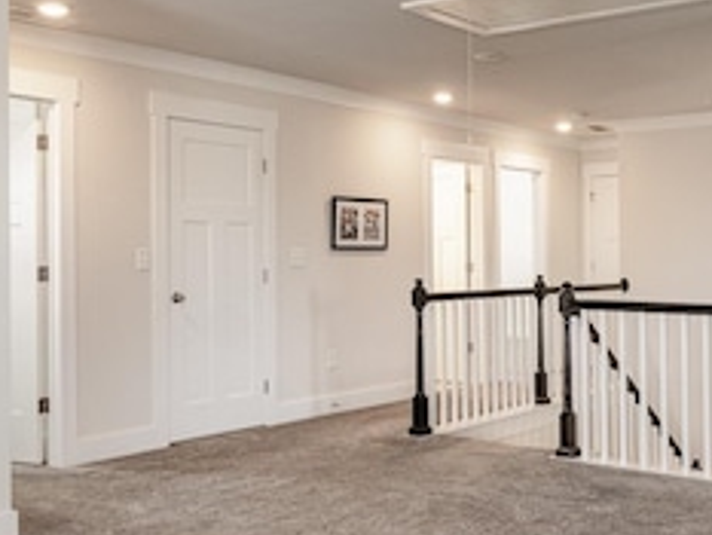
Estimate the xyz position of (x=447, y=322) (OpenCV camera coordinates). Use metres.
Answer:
(0.67, 0.39, 6.77)

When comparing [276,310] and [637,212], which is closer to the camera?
[276,310]

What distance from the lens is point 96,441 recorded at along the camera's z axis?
550 cm

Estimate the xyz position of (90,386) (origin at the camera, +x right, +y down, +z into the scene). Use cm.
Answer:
(-140, 65, 550)

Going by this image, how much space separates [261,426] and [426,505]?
2.24m

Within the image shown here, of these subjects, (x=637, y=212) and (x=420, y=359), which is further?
(x=637, y=212)

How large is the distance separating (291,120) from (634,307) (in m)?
2.76

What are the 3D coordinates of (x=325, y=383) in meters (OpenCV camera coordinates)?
(-0.18, 0.82, 6.81)

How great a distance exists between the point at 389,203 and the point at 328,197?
0.65 metres

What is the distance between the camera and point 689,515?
3920mm

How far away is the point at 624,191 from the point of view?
780 cm

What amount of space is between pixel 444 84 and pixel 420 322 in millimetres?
1702

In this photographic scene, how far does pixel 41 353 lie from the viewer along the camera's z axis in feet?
17.9

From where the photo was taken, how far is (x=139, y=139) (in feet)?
18.9

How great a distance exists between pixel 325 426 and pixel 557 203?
3895 mm

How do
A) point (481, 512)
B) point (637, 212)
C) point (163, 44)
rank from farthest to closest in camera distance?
1. point (637, 212)
2. point (163, 44)
3. point (481, 512)

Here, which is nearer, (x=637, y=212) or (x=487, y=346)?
(x=487, y=346)

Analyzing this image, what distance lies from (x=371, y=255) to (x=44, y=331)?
98.1 inches

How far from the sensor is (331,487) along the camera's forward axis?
4653 mm

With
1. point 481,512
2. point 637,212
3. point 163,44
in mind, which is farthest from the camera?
point 637,212

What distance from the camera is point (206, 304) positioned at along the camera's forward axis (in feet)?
20.0

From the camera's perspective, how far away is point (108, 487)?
4.85 meters

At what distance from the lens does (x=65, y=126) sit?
542cm
